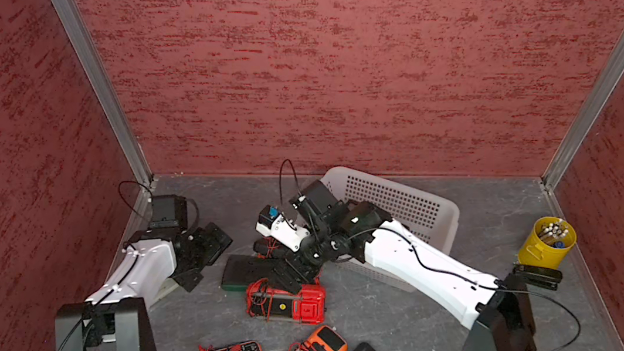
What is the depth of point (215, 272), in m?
1.033
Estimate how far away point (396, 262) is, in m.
0.591
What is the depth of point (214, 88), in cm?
104.5
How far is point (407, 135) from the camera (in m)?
1.154
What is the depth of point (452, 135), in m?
1.157
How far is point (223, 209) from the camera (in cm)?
116.7
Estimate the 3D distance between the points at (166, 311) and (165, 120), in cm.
50.0
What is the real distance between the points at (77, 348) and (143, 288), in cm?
10.4
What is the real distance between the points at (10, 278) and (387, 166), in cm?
92.4
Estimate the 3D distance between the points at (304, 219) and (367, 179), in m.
0.443
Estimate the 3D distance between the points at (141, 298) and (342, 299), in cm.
56.2
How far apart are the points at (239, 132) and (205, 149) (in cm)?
12.2
